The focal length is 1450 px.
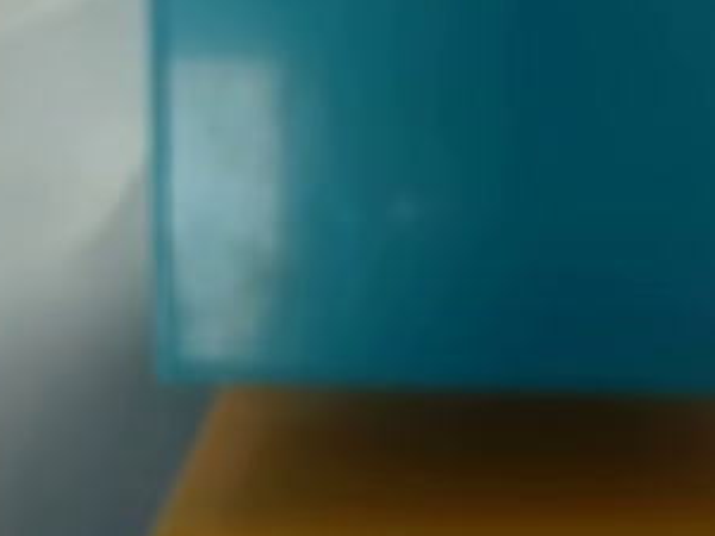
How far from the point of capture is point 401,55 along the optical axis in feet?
0.268

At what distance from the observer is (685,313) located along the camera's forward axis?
0.086 m

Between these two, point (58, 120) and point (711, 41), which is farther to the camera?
point (58, 120)

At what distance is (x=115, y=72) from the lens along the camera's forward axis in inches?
4.63

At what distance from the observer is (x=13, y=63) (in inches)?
4.63

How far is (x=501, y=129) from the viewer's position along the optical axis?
82mm

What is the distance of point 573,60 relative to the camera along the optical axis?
0.268ft

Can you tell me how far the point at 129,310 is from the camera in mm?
122

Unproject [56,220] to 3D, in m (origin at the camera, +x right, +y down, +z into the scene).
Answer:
(-0.025, -0.004, 0.120)

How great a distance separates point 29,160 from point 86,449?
0.98 inches

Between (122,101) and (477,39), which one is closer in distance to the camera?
(477,39)

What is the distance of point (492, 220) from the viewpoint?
0.275 feet

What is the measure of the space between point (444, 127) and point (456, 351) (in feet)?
0.044

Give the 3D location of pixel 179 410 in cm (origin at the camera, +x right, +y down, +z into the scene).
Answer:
(-1.5, 1.2, 12.4)

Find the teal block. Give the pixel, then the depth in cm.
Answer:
(532,8), 8.1 cm

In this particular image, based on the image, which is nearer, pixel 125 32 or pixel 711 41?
pixel 711 41

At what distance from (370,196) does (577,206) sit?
12 mm
